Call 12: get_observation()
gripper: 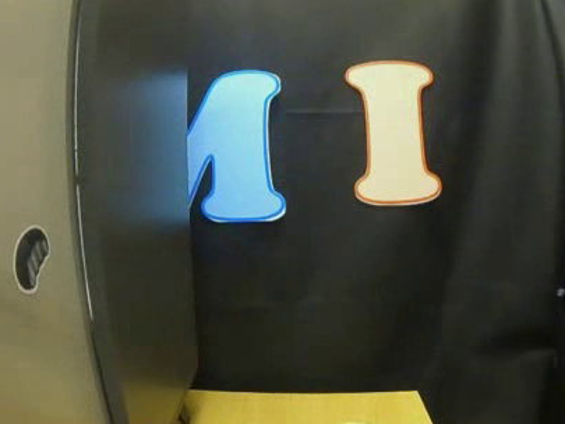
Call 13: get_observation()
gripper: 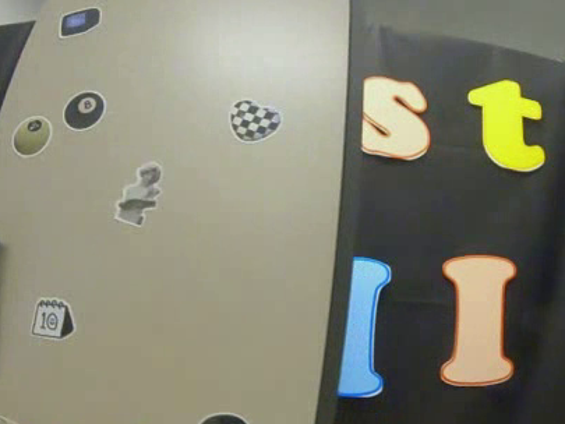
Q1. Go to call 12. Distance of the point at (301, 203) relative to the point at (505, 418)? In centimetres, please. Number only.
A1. 64.4

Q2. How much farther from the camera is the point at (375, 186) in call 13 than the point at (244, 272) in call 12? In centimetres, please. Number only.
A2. 21.1

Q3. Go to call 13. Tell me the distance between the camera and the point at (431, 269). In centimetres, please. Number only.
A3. 91.4

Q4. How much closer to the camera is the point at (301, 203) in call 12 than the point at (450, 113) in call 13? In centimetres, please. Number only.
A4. 30.1

